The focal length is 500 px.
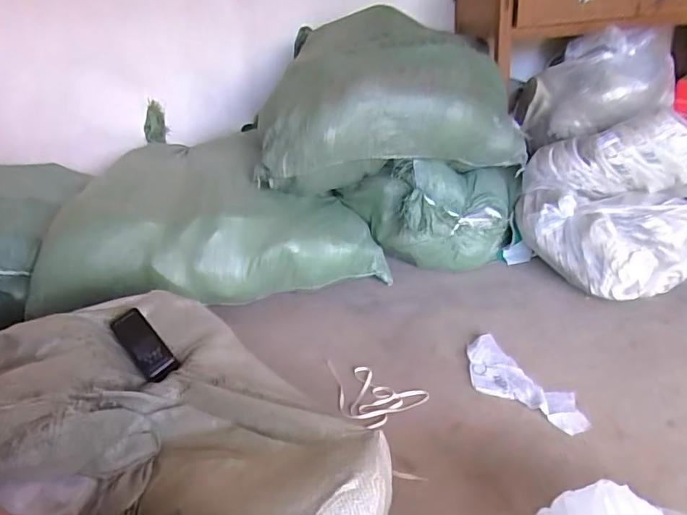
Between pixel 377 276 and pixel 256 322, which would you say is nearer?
pixel 256 322

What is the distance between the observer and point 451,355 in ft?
3.674

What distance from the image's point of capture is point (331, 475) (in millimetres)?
600

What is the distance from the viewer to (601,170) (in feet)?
4.457

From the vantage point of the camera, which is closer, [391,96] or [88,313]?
[88,313]

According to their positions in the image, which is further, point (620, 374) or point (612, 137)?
point (612, 137)

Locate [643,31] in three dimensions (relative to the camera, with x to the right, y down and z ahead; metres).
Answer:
(0.983, -0.740, 1.636)

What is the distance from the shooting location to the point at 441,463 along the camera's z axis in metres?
0.843

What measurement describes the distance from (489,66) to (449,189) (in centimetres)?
35.0

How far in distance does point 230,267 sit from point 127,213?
29.8 cm

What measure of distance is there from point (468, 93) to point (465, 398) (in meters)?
0.798

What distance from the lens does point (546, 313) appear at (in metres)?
1.211

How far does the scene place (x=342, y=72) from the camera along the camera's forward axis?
4.793 feet

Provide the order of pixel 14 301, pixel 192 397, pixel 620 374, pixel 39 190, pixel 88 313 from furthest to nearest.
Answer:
pixel 39 190 > pixel 14 301 > pixel 620 374 > pixel 88 313 > pixel 192 397

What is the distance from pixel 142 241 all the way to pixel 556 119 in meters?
1.246

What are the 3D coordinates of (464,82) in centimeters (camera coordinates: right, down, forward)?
(32.1, -46.5, 132.8)

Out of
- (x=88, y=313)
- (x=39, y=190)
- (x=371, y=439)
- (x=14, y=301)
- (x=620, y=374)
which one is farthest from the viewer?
(x=39, y=190)

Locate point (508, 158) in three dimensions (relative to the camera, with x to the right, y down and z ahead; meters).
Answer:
(0.488, -0.295, 1.479)

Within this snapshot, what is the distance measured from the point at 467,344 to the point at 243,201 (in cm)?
69.5

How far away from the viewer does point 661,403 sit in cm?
91.9

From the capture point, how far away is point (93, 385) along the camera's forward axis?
71.0 cm

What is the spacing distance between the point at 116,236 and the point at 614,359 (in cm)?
118.0

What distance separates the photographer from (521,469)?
0.820m
